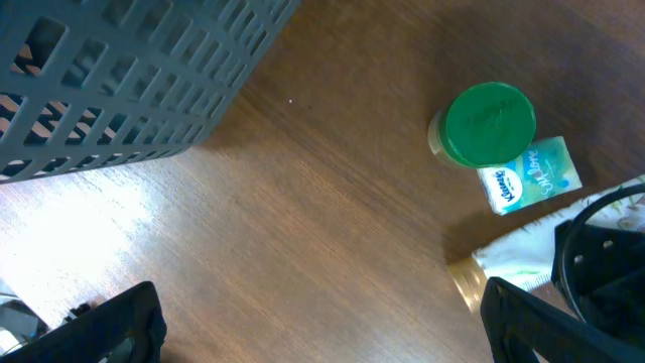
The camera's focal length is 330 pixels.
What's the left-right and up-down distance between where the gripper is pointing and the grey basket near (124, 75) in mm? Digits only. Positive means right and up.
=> (-115, 45)
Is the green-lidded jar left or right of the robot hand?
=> right
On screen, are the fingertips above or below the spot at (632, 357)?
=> above
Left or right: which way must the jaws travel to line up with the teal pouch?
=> right
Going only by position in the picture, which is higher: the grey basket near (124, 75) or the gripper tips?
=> the grey basket near (124, 75)
